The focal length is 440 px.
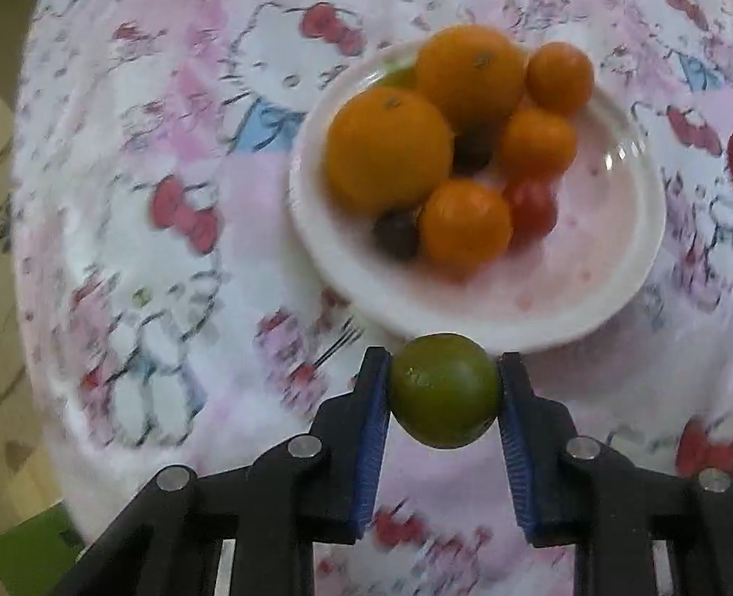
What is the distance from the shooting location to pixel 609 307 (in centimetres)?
17.7

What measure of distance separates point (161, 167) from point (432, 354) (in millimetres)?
186

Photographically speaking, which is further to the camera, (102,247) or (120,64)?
(120,64)

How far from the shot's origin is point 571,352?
0.200 m

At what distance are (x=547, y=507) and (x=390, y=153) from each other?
0.523ft

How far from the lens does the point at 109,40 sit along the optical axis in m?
0.250

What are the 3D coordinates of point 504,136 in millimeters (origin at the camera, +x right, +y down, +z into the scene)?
(72, -86, 215)

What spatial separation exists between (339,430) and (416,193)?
0.136m

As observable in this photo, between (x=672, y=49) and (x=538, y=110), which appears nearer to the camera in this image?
(x=538, y=110)

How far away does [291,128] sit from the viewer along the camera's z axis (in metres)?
0.238

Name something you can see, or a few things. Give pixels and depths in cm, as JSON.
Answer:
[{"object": "green fruit", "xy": [444, 400], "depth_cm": 10.7}, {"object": "small red tomato", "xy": [533, 215], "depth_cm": 20.1}, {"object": "white plate", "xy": [590, 287], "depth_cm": 19.4}]

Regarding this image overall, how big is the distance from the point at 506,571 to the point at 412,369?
13.2 cm

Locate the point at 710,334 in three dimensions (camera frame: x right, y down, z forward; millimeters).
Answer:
(185, 26, 188)

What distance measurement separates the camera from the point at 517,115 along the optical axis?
0.212 metres

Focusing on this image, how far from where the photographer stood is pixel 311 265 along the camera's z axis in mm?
217

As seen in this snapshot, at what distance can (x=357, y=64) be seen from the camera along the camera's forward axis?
0.762ft

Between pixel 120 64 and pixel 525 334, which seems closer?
pixel 525 334

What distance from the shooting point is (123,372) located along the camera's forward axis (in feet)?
0.620
